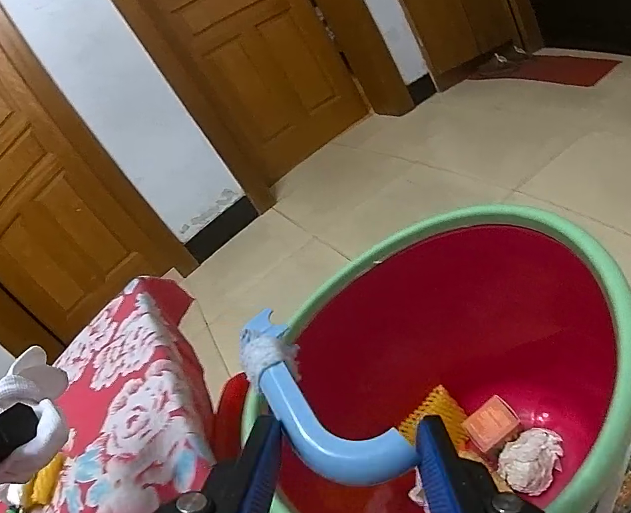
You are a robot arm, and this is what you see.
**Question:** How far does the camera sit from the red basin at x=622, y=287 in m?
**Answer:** 0.16

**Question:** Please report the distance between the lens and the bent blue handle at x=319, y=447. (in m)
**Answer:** 0.11

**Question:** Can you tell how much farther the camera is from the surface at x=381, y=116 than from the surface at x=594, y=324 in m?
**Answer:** 1.90

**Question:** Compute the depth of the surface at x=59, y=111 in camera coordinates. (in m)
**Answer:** 1.32

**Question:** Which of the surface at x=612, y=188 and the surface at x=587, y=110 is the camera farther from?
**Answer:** surface at x=587, y=110

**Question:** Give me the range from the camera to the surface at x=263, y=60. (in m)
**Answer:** 1.86

